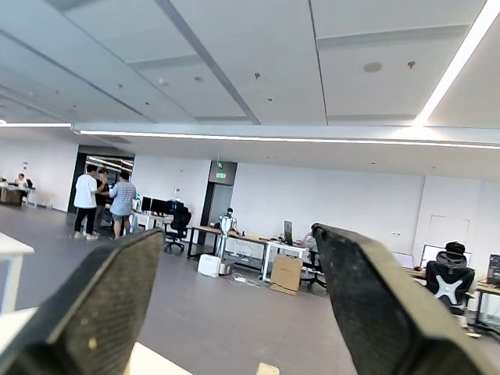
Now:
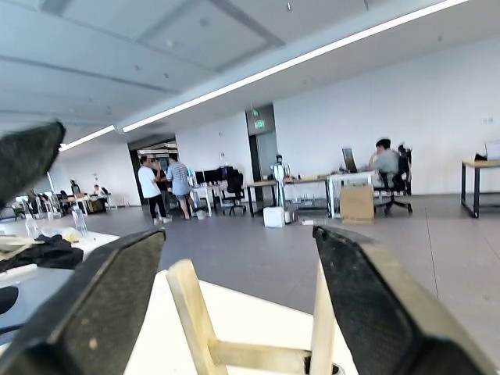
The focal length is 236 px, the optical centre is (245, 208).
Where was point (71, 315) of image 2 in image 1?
on the gripper
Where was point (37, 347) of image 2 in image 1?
on the gripper
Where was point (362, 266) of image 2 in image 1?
on the gripper
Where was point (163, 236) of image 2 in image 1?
on the gripper
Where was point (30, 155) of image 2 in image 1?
out of view
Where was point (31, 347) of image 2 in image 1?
on the gripper
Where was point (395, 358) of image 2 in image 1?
on the gripper
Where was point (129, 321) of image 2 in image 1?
on the gripper
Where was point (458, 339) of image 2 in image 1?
on the gripper
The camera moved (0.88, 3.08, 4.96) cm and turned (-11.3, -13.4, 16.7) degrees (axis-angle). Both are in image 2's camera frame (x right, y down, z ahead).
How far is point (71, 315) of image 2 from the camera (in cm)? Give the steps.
Same point in image 1: it moves with the camera, so can't triangulate
Depth ~ 5.6 cm
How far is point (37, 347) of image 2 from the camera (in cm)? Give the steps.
Same point in image 1: it moves with the camera, so can't triangulate
Depth ~ 4.9 cm
